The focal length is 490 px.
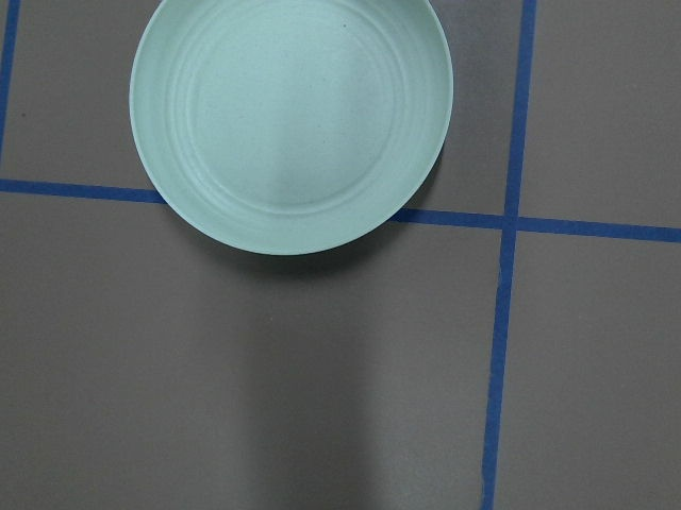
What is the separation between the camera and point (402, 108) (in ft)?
1.17

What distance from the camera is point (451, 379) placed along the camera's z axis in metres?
0.36

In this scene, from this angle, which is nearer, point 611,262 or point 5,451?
point 611,262

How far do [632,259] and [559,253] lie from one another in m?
0.05

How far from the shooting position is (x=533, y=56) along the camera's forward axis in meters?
0.36

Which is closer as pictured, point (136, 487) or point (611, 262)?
point (611, 262)

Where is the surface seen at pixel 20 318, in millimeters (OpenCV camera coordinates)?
(-254, 52, 388)

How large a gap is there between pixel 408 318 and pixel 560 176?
150 millimetres

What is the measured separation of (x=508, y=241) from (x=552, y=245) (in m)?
0.03

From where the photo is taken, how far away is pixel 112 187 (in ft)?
1.26

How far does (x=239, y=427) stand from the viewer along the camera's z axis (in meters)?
0.37

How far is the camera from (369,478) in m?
0.36

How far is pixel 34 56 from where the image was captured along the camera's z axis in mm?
393

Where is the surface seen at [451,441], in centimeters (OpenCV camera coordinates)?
(8.0, 13.7, 35.6)

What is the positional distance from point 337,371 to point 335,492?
89 mm

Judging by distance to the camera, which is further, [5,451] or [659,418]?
[5,451]

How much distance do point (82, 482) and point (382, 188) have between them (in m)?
0.32

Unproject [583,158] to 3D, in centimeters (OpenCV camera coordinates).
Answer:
(17.4, -6.8, 35.2)

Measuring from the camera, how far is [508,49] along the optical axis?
359mm

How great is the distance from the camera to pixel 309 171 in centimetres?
36.6

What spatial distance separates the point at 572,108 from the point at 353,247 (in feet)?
0.61
